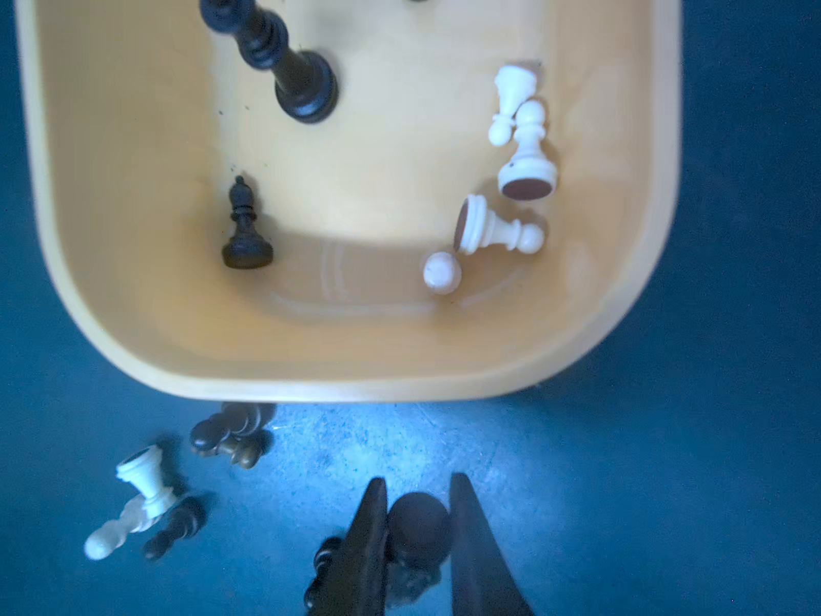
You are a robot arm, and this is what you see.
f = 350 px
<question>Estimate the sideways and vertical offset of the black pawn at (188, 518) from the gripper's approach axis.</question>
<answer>You'd move 0.106 m left and 0.073 m down.</answer>
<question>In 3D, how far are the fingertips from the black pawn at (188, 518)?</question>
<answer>I'd put it at 0.136 m.</answer>
